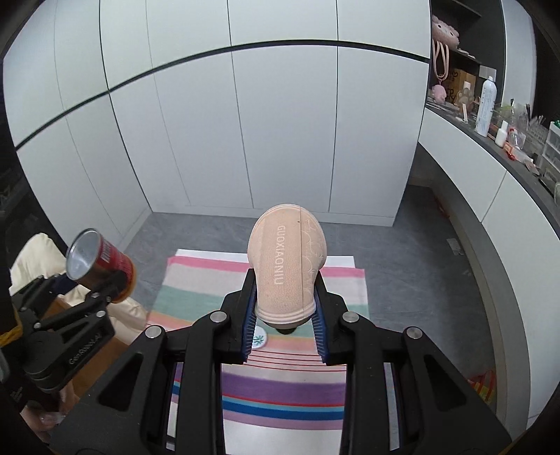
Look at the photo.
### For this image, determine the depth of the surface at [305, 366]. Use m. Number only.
0.381

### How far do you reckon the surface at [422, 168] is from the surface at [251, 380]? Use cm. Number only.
191.9

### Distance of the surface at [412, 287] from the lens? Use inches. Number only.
37.6

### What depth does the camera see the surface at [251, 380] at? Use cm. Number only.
36.1

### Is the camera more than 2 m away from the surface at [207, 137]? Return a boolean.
False

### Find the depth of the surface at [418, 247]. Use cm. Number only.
114.4

